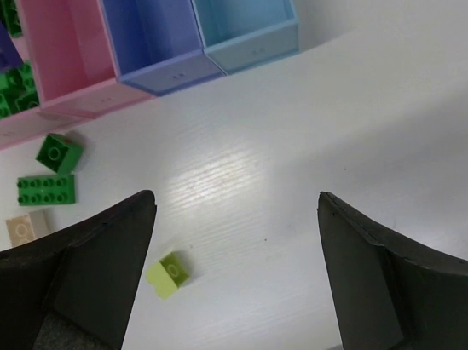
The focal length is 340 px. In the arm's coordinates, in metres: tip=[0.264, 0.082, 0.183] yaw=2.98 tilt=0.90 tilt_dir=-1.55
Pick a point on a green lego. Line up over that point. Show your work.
Green lego: pixel (38, 190)
Going straight down, the gripper lands at: (283, 180)
Offset right in the image ≈ -0.258 m
Offset up in the image ≈ -0.015 m
Image right, in the arm's axes = (cos(yaw), sin(yaw)) = (cos(2.98), sin(2.98)) = (-0.987, 0.161)
Image up, in the arm's axes = (-sin(yaw), cos(yaw)) = (-0.161, -0.987)
Move = offset right · image right + offset up · image up = -0.258 · (-0.987, 0.161) + (-0.015) · (-0.161, -0.987) = (0.257, -0.027) m
New position = tip + move = (0.264, 0.082) + (0.257, -0.027) = (0.521, 0.055) m
Length of the move = √(0.257² + (-0.027)²) = 0.258 m
Lined up to begin with (within 0.02 m)? 0.258 ≥ 0.02, so no
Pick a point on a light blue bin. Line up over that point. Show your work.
Light blue bin: pixel (245, 10)
Going straight down, the gripper lands at: (283, 180)
Offset right in the image ≈ -0.035 m
Offset up in the image ≈ 0.161 m
Image right, in the arm's axes = (cos(yaw), sin(yaw)) = (cos(2.98), sin(2.98)) = (-0.987, 0.161)
Image up, in the arm's axes = (-sin(yaw), cos(yaw)) = (-0.161, -0.987)
Move = offset right · image right + offset up · image up = -0.035 · (-0.987, 0.161) + 0.161 · (-0.161, -0.987) = (0.009, -0.165) m
New position = tip + move = (0.264, 0.082) + (0.009, -0.165) = (0.273, -0.083) m
Length of the move = √(0.009² + (-0.165)²) = 0.165 m
Lined up to begin with (within 0.02 m)? 0.165 ≥ 0.02, so no
